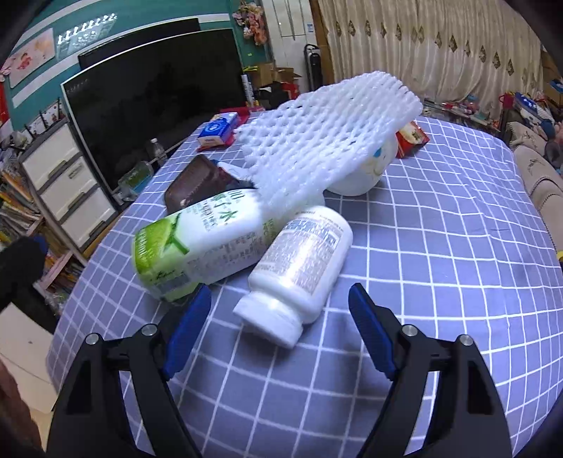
If two balls were rolled at equal speed straight from the camera, one to the white cup and one to the white pill bottle seen at (x=299, y=271), which object would be hit later, the white pill bottle seen at (x=299, y=271) or the white cup?
Answer: the white cup
To guide a person at the camera from the white pill bottle seen at (x=299, y=271) to the red packet seen at (x=412, y=137), do I say go right or left?
Answer: right
Trimming the picture from its right side, which would disappear sooner: the white pill bottle seen at (x=299, y=271) or the red packet seen at (x=412, y=137)?
Answer: the red packet
